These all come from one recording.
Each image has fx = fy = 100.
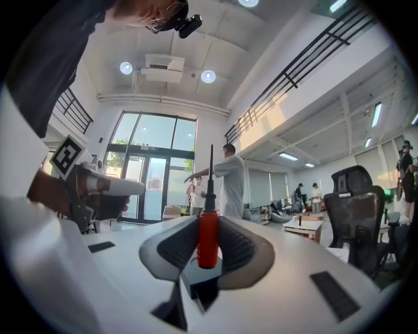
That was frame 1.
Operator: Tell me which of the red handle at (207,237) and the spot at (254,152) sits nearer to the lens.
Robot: the red handle at (207,237)
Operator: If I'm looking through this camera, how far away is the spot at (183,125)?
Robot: 407cm
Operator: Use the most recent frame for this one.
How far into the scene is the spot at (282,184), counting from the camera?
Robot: 528cm
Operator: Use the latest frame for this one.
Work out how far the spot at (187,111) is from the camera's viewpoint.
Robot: 401cm
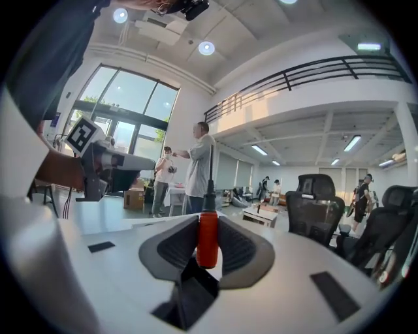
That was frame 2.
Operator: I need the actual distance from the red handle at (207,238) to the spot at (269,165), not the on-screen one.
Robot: 683cm
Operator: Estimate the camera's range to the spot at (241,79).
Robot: 270cm
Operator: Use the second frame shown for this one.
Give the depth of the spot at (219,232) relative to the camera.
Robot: 9cm
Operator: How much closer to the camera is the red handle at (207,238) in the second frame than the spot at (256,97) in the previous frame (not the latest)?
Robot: 252cm
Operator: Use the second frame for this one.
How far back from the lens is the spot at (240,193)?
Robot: 613cm
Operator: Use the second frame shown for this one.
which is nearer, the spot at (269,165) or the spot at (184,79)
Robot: the spot at (184,79)
